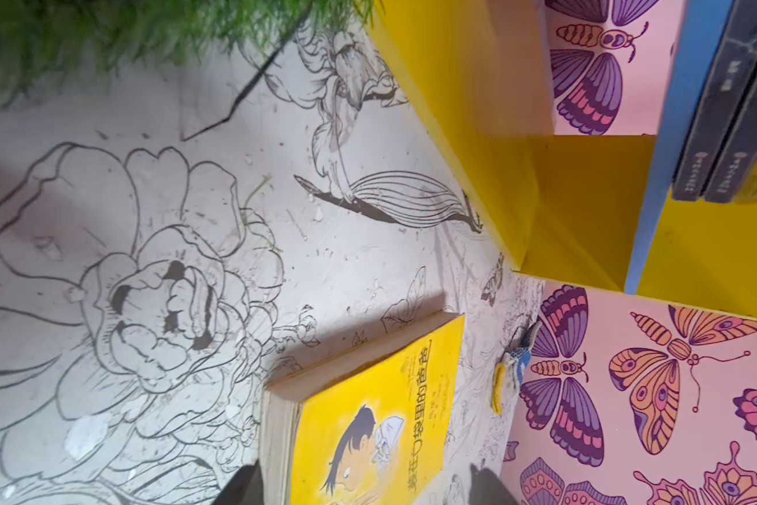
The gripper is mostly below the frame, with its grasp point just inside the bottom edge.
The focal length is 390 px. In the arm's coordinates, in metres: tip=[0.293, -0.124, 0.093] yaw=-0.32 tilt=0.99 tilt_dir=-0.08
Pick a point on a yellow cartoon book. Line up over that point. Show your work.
Yellow cartoon book: at (358, 415)
Where the gripper would land: (165, 383)
Error right in the picture: about 0.090 m
Error up in the picture: about -0.056 m
Picture right, in the arm's axes = (cos(yaw), sin(yaw)) = (cos(-0.32), sin(-0.32)) = (0.949, -0.315)
Picture up, in the arm's axes = (-sin(yaw), cos(yaw)) = (0.315, 0.949)
Move = error right * picture right + error up * picture up = 0.090 * (0.949, -0.315) + (-0.056) * (0.315, 0.949) = (0.068, -0.081) m
Target = tip + move = (0.293, -0.124) + (0.068, -0.081) = (0.361, -0.205) m
Distance to move = sqrt(0.068^2 + (-0.081)^2) = 0.106 m
Lined up already (within 0.02 m)? 0.106 >= 0.02, so no
